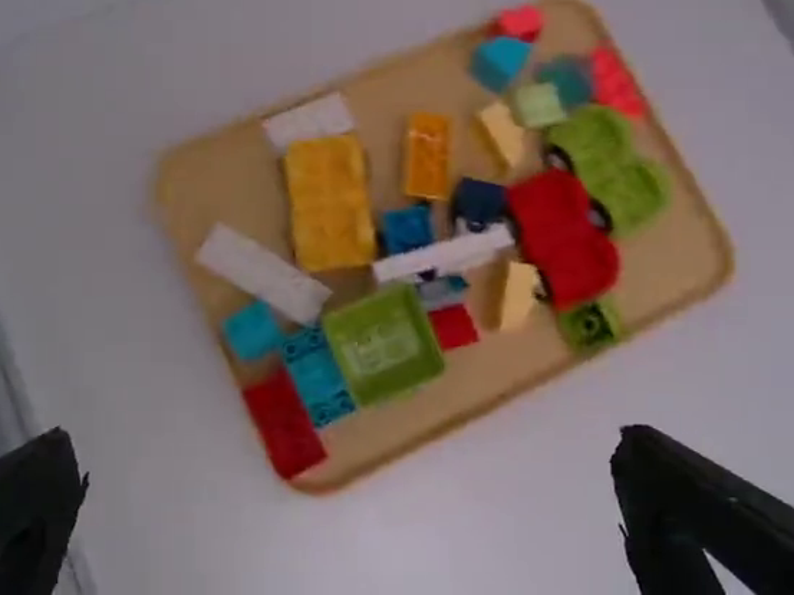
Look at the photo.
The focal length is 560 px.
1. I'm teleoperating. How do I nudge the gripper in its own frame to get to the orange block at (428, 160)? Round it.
You'd move 6 cm right, 4 cm down and 33 cm forward.
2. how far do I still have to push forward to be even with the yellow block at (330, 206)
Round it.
About 30 cm along the axis.
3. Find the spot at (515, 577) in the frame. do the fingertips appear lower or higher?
In the frame, the fingertips appear higher than the spot at (515, 577).
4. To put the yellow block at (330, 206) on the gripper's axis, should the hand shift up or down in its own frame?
You'd move down.
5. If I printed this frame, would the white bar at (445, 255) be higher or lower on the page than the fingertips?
In the frame, the white bar at (445, 255) appears higher than the fingertips.
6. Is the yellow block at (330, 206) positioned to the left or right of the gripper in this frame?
Should be left.
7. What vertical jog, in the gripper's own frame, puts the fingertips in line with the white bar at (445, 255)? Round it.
The TCP, moving up or down in gripper coordinates to center on the white bar at (445, 255), needs to go 9 cm down.
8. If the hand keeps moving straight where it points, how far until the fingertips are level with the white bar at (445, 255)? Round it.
27 cm or so.
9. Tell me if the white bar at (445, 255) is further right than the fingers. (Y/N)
Y
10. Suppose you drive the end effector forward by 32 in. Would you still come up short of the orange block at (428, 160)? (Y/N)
N
